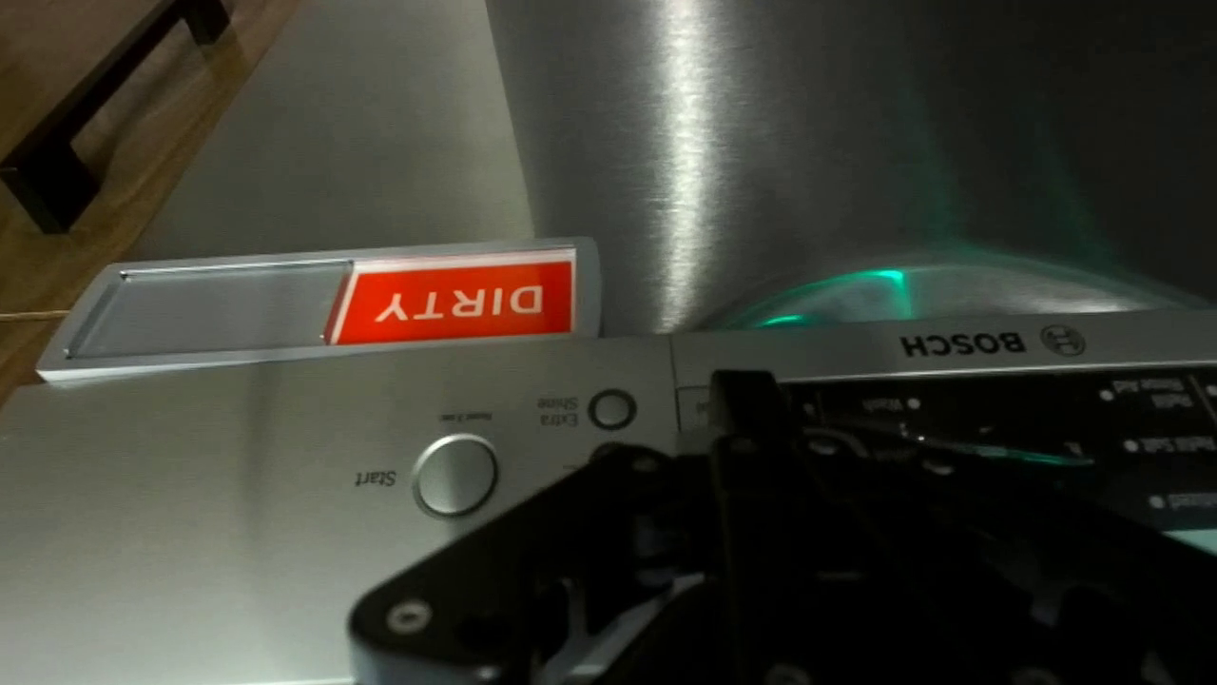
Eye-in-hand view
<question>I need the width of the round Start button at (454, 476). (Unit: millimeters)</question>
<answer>It's about 22 mm across.</answer>
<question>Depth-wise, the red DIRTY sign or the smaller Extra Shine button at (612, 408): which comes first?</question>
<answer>The smaller Extra Shine button is closest.</answer>
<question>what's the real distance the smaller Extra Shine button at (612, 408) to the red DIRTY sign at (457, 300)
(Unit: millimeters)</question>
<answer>It's about 74 mm.</answer>
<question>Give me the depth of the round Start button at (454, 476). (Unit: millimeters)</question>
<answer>182 mm from the camera.</answer>
